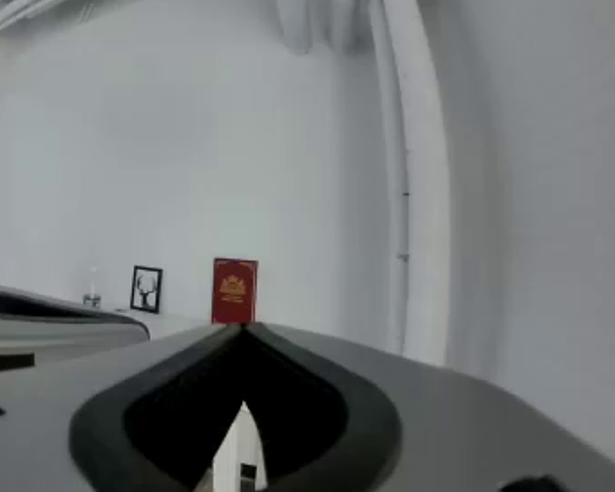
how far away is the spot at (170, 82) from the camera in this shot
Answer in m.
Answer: ~1.099 m
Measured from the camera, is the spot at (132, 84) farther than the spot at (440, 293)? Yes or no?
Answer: yes
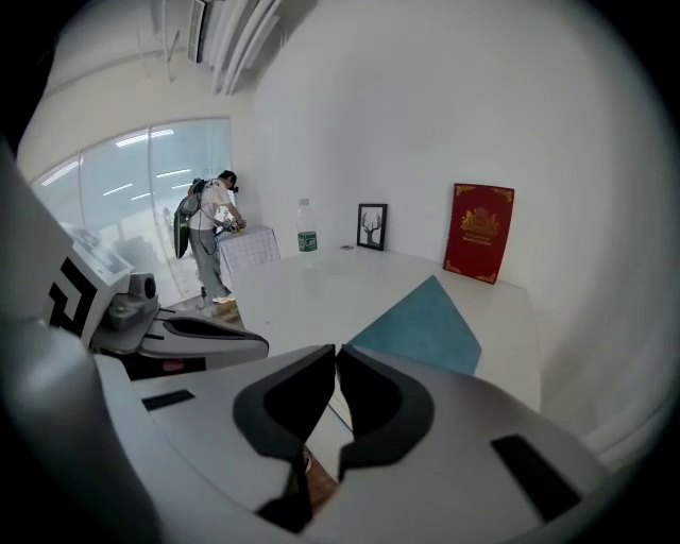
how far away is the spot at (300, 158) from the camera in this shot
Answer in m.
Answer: ~0.967 m
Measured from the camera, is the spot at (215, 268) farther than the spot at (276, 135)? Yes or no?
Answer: yes
